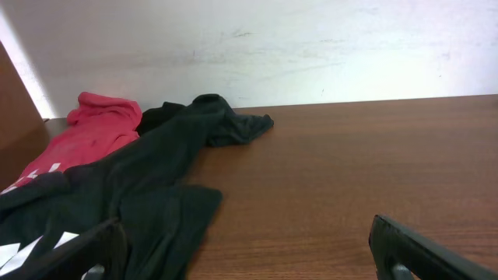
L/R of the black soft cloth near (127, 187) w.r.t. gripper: left
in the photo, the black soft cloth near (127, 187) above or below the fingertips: above
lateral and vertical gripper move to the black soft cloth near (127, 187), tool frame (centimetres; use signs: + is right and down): (-15.5, 12.2)
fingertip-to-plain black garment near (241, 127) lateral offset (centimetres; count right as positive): -1.6
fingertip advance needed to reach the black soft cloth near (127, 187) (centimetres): 18.9
